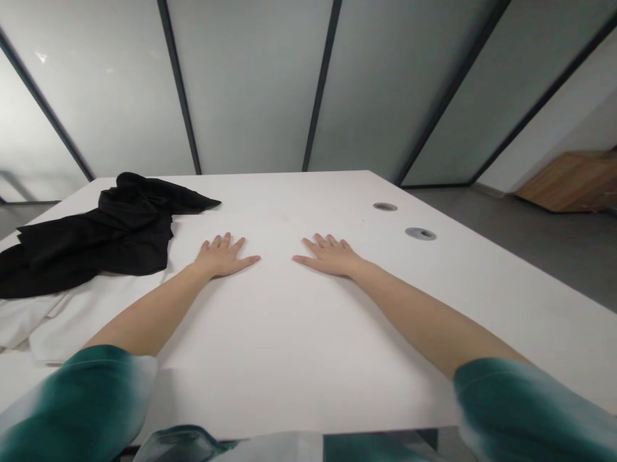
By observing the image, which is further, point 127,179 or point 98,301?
point 127,179

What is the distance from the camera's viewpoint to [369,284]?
41.4 centimetres

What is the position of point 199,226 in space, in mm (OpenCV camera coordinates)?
(-294, -16, 555)

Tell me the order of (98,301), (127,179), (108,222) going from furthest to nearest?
(127,179)
(108,222)
(98,301)

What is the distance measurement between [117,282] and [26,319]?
0.14m

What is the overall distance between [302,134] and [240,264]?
197.4 centimetres

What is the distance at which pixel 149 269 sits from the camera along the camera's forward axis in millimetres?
384

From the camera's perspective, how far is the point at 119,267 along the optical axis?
35.8 cm

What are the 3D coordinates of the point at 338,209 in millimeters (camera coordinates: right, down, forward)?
(84, -87, 746)

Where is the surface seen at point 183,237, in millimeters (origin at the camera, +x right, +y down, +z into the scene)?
(-311, 20, 502)

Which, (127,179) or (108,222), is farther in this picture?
(127,179)

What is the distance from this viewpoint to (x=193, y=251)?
0.46 m

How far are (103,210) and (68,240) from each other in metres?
0.15

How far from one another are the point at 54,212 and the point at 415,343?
1.02m

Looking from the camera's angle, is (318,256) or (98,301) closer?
(98,301)

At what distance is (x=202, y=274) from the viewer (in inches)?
13.80

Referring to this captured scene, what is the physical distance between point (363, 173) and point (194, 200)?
770 millimetres

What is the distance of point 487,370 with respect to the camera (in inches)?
11.26

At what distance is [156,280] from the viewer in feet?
1.21

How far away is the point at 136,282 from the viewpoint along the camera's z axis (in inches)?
13.83

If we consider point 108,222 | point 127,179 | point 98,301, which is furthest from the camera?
point 127,179

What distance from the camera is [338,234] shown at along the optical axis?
616mm

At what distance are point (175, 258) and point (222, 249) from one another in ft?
0.35
